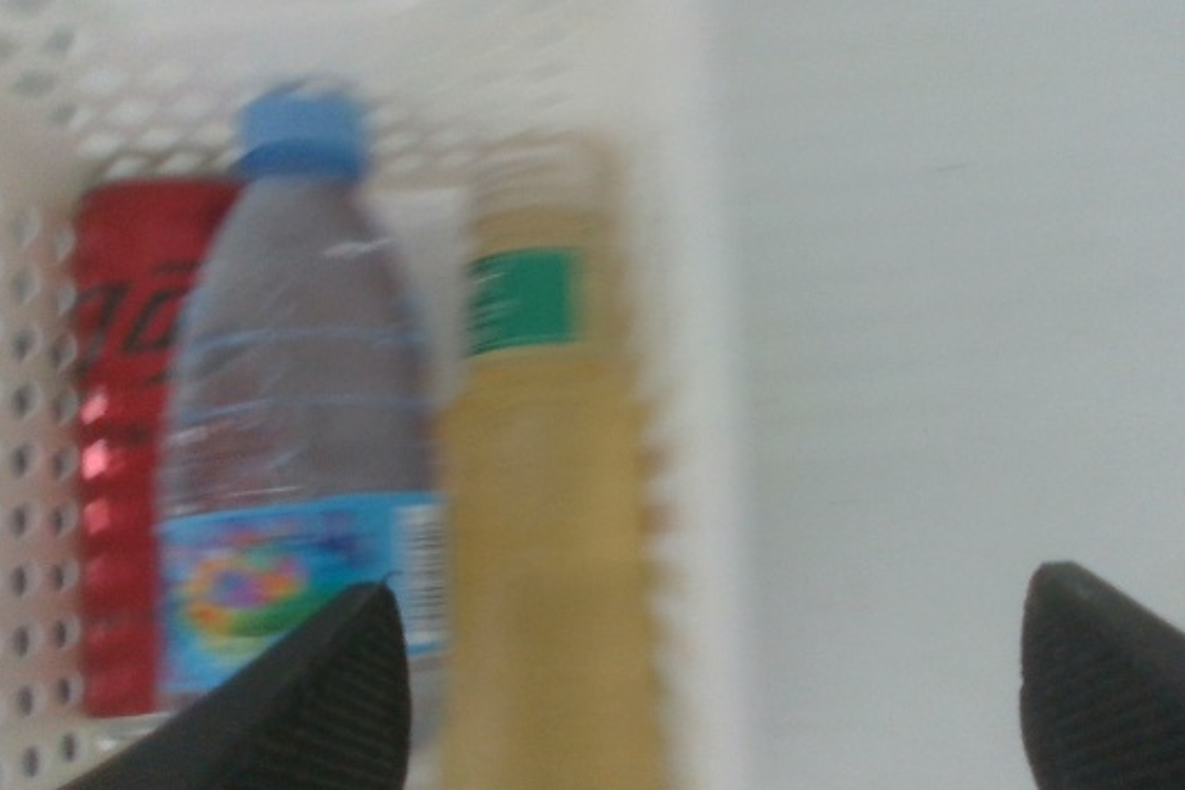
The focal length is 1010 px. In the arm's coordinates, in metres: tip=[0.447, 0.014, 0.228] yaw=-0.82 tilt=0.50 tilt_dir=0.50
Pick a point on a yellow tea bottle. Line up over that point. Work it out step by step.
Yellow tea bottle: pixel (550, 501)
Going straight down, the gripper lands at: (630, 578)
Gap right in the picture ~ -0.020 m
Gap up in the picture ~ 0.020 m
Picture right, in the arm's axes = (cos(yaw), sin(yaw)) = (cos(-0.82), sin(-0.82)) = (0.682, -0.731)
Picture up, in the arm's axes = (-sin(yaw), cos(yaw)) = (0.731, 0.682)
Move = gap right * picture right + gap up * picture up = -0.020 * (0.682, -0.731) + 0.020 * (0.731, 0.682) = (0.001, 0.028) m
Target = tip + move = (0.447, 0.014) + (0.001, 0.028) = (0.448, 0.042) m
Length of the move = sqrt(0.001**2 + 0.028**2) = 0.028 m
Lined up before the move (within 0.02 m)? 0.028 >= 0.02, so no
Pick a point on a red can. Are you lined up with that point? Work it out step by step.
Red can: pixel (123, 436)
Going straight down, the gripper lands at: (630, 578)
Gap right in the picture ~ -0.139 m
Gap up in the picture ~ 0.043 m
Picture right, in the arm's axes = (cos(yaw), sin(yaw)) = (cos(-0.82), sin(-0.82)) = (0.682, -0.731)
Picture up, in the arm's axes = (-sin(yaw), cos(yaw)) = (0.731, 0.682)
Move = gap right * picture right + gap up * picture up = -0.139 * (0.682, -0.731) + 0.043 * (0.731, 0.682) = (-0.063, 0.131) m
Target = tip + move = (0.447, 0.014) + (-0.063, 0.131) = (0.384, 0.145) m
Length of the move = sqrt((-0.063)**2 + 0.131**2) = 0.145 m
Lined up (within 0.02 m)? 0.145 >= 0.02, so no
